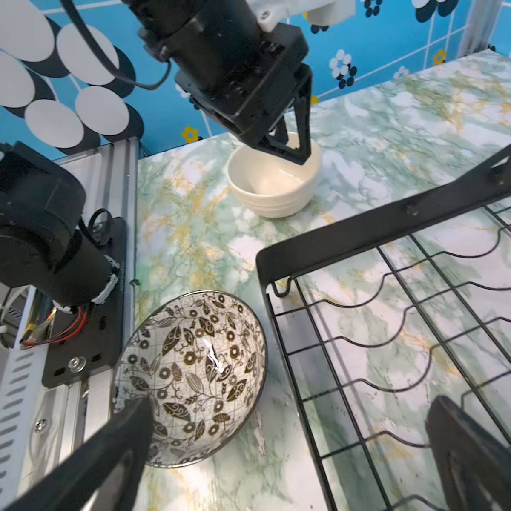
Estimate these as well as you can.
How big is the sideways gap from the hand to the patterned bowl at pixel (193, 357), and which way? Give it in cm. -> About 8.3 cm left.
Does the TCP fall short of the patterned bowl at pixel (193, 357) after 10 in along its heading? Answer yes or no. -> No.
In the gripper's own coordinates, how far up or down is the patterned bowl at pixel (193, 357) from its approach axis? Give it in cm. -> You'd move 11.3 cm down.
